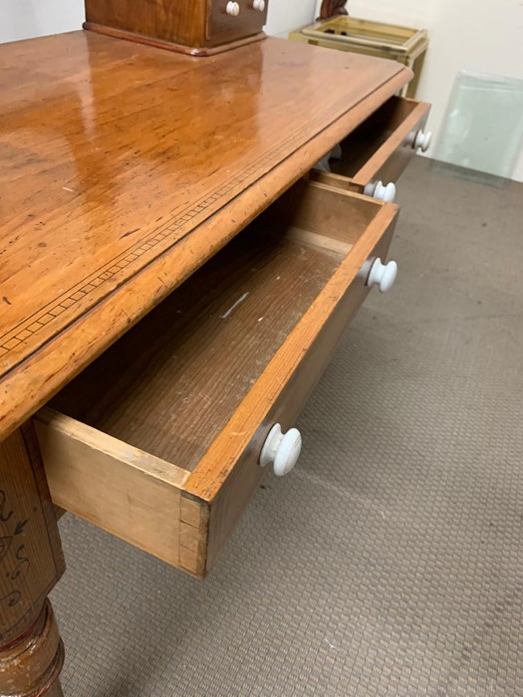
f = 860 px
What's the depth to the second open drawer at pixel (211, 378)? 953 mm.
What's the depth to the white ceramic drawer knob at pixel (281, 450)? 783 mm.
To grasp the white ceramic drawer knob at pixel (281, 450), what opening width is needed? 43 mm.
